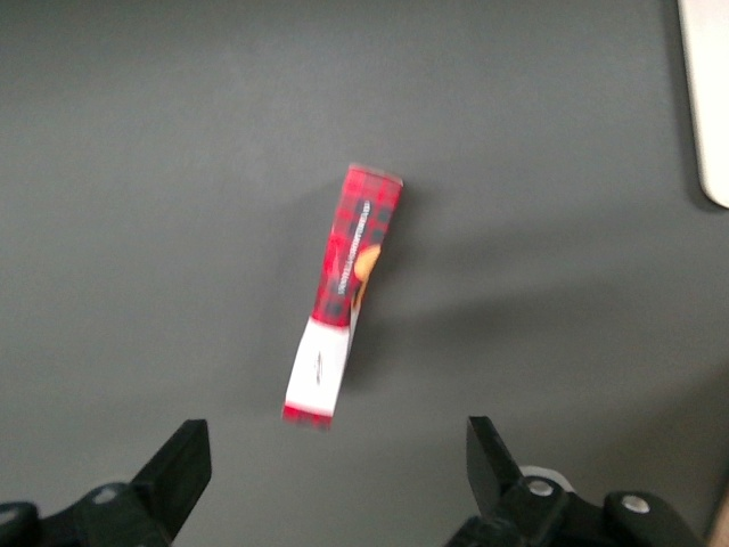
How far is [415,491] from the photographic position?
0.487 metres

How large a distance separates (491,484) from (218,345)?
382mm

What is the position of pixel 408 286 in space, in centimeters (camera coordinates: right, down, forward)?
(4.0, 0.7, 43.1)

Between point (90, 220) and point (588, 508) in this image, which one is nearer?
point (588, 508)

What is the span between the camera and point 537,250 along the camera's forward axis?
42.0 cm

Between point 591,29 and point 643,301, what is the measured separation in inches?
9.99

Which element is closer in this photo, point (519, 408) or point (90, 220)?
point (90, 220)

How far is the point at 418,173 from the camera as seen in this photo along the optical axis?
0.405 m

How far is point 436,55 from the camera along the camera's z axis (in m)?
0.382

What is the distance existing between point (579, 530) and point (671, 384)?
0.445m

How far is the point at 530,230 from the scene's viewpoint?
0.416 m

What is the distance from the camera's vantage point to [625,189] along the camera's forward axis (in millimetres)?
405

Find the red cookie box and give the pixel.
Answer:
(347, 291)

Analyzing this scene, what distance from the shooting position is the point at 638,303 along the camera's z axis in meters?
0.430

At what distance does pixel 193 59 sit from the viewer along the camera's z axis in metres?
0.386

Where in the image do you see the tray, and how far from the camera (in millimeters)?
(712, 113), 386 millimeters

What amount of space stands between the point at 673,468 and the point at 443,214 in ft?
1.229

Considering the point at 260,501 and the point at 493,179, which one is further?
the point at 260,501

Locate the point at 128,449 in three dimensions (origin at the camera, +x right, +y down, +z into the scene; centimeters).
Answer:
(-26.3, 18.6, 48.1)
